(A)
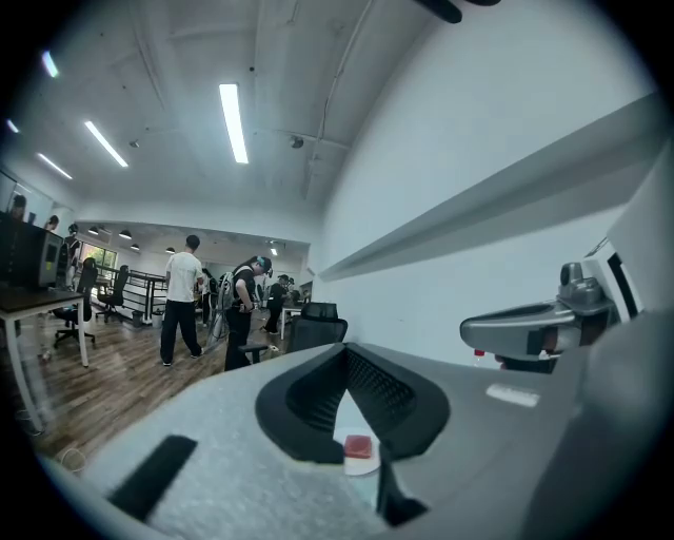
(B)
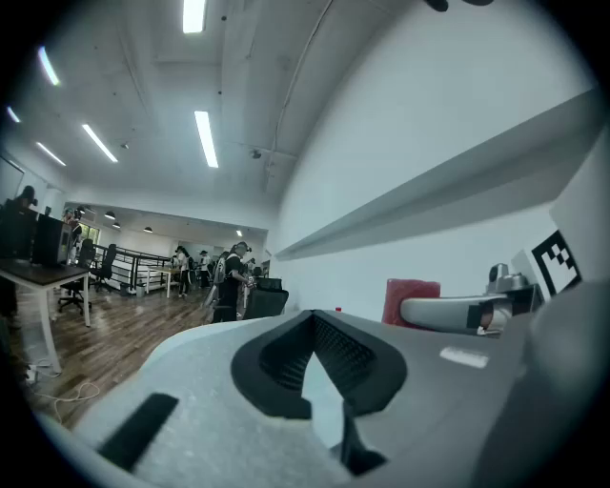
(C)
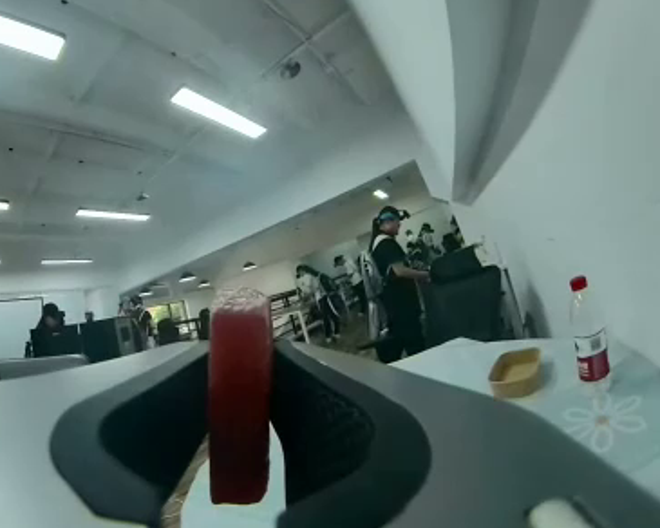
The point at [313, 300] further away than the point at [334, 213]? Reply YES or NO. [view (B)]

YES

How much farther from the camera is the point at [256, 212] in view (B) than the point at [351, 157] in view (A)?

5.7 feet

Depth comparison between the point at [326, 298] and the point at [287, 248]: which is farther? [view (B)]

the point at [287, 248]

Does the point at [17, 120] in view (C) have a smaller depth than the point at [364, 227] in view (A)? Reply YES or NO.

NO

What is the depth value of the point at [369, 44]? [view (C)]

7.6 feet

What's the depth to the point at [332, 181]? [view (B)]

3.3 feet

